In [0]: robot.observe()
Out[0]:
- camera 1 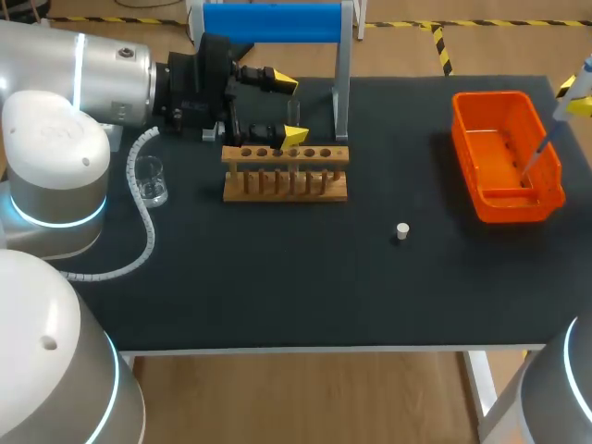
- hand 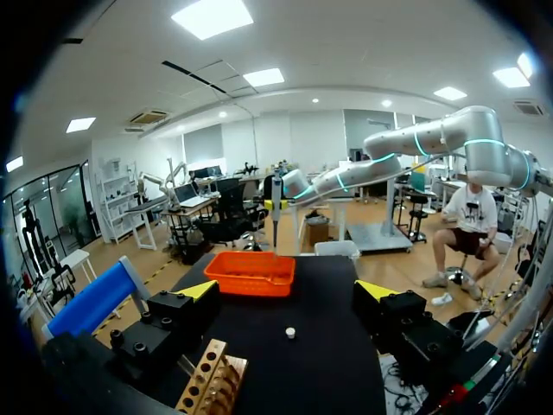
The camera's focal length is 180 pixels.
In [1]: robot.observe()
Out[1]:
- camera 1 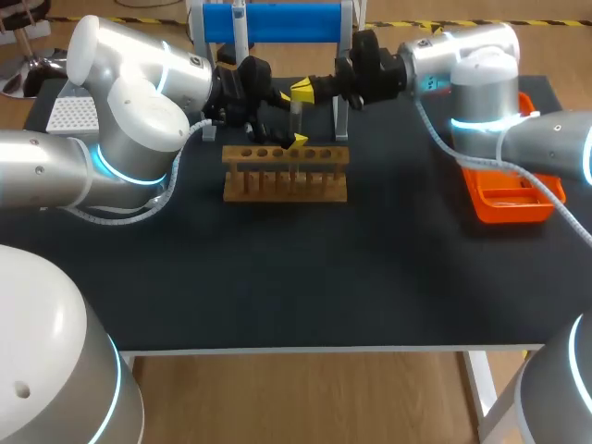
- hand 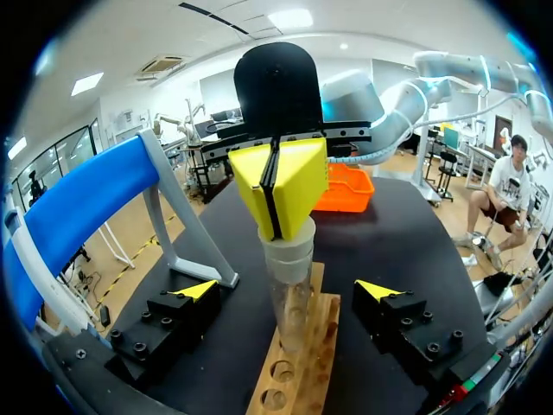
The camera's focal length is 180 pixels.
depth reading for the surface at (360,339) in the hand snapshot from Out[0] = 0.4 m
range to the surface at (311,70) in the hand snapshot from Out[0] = 2.3 m
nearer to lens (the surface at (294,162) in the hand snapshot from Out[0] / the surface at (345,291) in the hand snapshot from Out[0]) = The surface at (345,291) in the hand snapshot from Out[0]
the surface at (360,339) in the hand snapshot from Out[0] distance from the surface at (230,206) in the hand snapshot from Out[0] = 2.0 m
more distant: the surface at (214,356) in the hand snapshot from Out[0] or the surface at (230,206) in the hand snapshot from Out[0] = The surface at (230,206) in the hand snapshot from Out[0]
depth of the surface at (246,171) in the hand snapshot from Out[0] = 4.5 m
